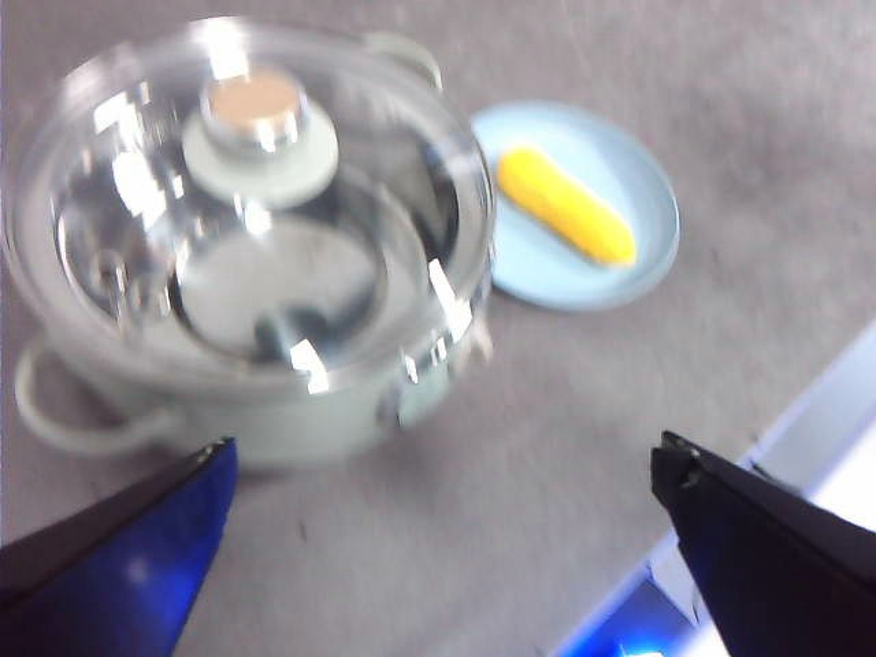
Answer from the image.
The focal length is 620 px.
**Question:** How long is the corn, measured along its longest visible side? Roughly is fine.
**Answer:** 13cm

**Question:** Find the true width of the corn. Roughly is fine.
**Answer:** 4cm

**Question:** Between the plate and the lidded steamer, what's closest to the camera?
**Answer:** The lidded steamer

